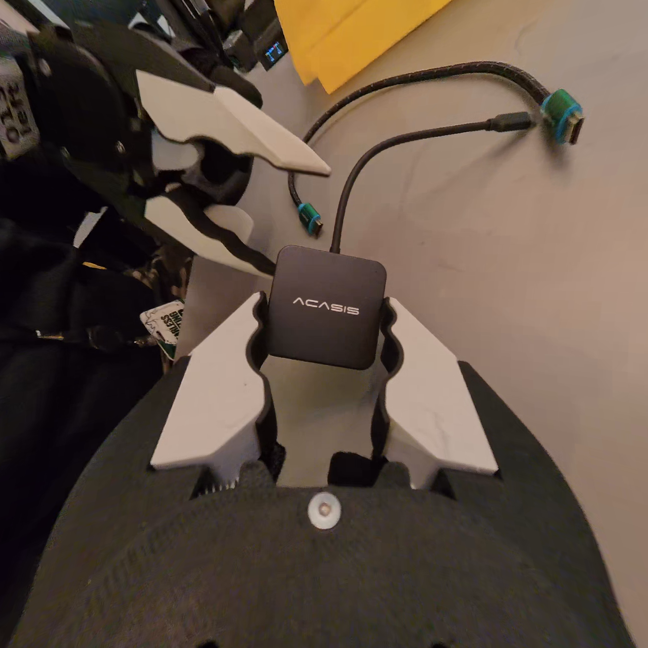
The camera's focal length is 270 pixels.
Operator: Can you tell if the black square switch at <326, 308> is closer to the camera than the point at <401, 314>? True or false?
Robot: false
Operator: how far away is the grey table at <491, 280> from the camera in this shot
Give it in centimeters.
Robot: Looks like 15.9 centimeters.
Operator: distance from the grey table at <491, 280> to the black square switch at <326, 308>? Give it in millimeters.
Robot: Approximately 99 millimeters.
